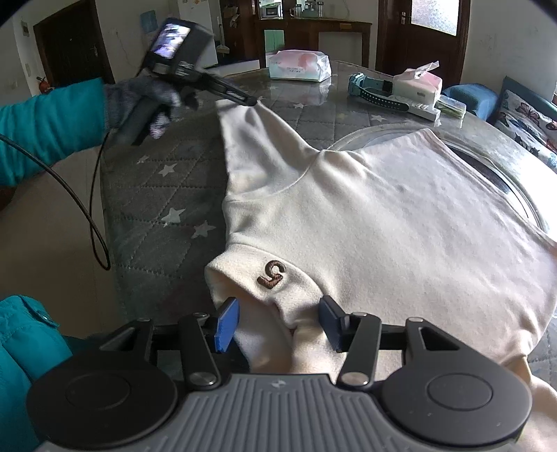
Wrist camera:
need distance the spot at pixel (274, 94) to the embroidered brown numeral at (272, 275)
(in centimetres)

42.0 cm

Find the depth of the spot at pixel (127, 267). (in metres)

0.207 m

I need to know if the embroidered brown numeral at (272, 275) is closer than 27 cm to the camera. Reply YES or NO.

YES

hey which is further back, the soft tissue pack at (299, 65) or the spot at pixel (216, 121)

the soft tissue pack at (299, 65)

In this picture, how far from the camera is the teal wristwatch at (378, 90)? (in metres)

0.429 m

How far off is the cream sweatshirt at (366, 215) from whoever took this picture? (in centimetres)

22.1 cm

